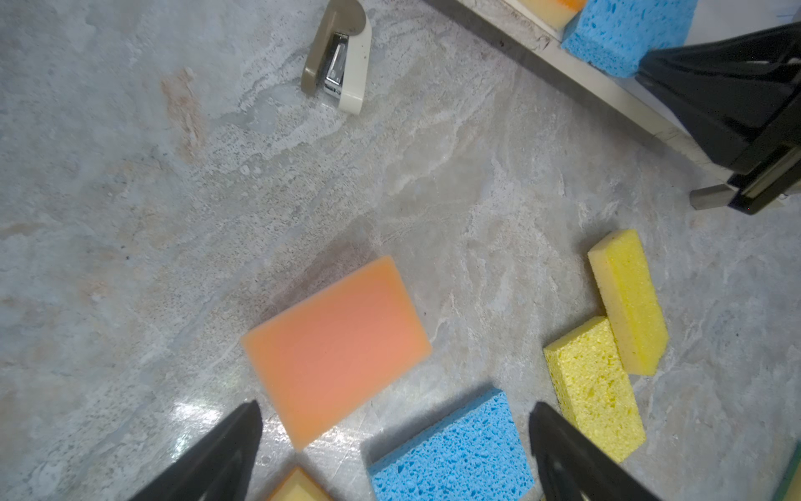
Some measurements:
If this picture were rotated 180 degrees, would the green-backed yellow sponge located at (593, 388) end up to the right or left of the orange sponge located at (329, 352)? left
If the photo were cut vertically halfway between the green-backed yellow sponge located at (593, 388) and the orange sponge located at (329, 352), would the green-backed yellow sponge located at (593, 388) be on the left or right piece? right
